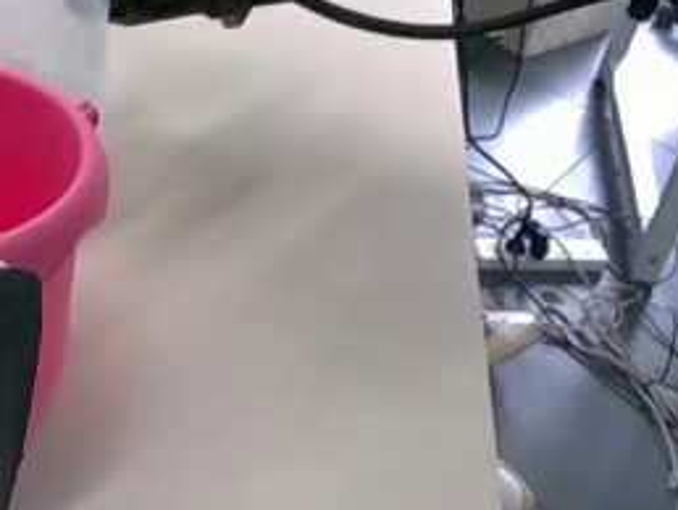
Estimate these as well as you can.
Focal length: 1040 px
### The spot at pixel [277, 98] or the spot at pixel [51, 98]: which one is nearer the camera? Reply in plain English.
The nearer one is the spot at pixel [51, 98].

### How far does the camera sit from the spot at pixel [487, 463] (inches)? Round it. Reply in plain English.
Close to 14 inches.

### At what distance from the camera does the spot at pixel [177, 369] appear (inches)? Round it. Reply in plain English.
About 15 inches from the camera.

